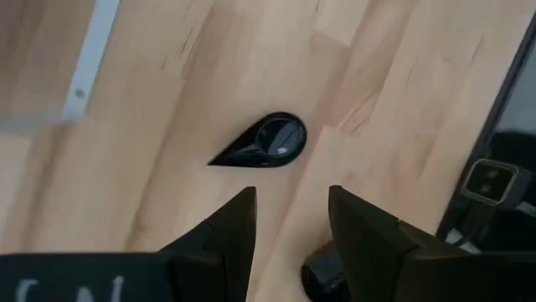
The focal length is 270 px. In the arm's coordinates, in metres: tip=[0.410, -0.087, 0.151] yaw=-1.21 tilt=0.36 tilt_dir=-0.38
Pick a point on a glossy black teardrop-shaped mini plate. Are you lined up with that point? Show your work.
Glossy black teardrop-shaped mini plate: pixel (269, 146)
Spot straight below the gripper: (243, 163)
Offset right in the image ~ 0.024 m
Offset up in the image ~ 0.015 m
Image right, in the arm's axes = (cos(yaw), sin(yaw)) = (cos(-1.21), sin(-1.21)) = (0.353, -0.936)
Image up, in the arm's axes = (-sin(yaw), cos(yaw)) = (0.936, 0.353)
Move = offset right * image right + offset up * image up = 0.024 * (0.353, -0.936) + 0.015 * (0.936, 0.353) = (0.023, -0.017) m
New position = tip + move = (0.410, -0.087) + (0.023, -0.017) = (0.433, -0.104) m
Distance to move = sqrt(0.023**2 + (-0.017)**2) = 0.029 m
Lined up (within 0.02 m)? 0.029 >= 0.02, so no
